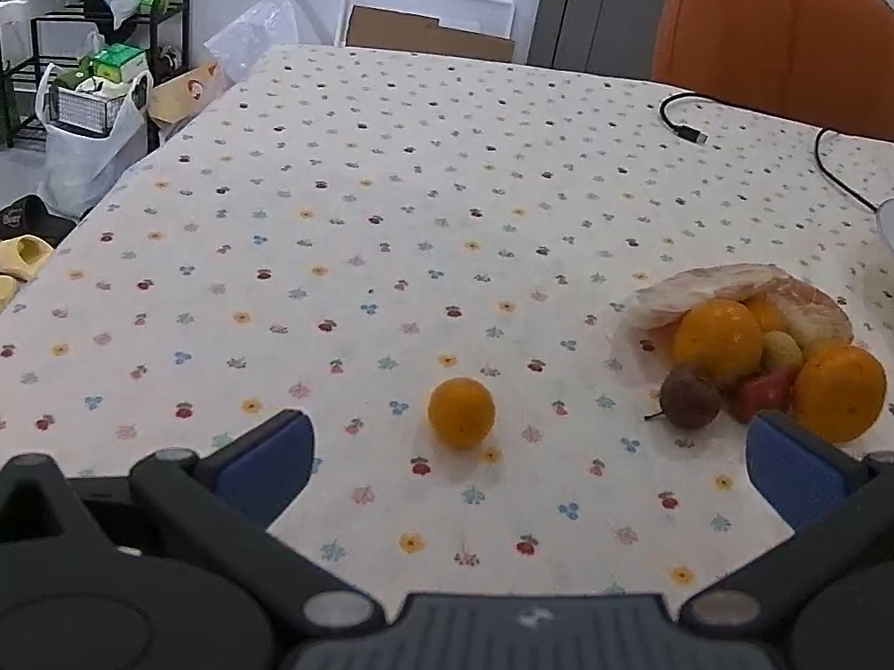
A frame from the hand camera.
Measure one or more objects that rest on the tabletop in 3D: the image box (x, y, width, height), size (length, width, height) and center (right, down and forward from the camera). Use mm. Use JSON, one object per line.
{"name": "small orange fruit", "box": [427, 377, 69, 73], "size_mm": [22, 17, 19], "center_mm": [5, 30, 231]}

